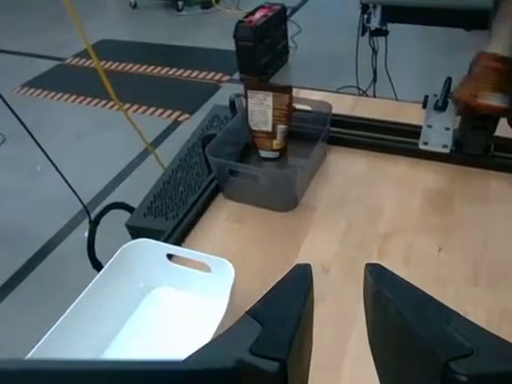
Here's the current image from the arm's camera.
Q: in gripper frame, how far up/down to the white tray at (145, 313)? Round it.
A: 21 cm down
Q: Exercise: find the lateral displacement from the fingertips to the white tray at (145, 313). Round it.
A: 19 cm to the left
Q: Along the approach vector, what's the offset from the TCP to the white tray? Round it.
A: 30 cm
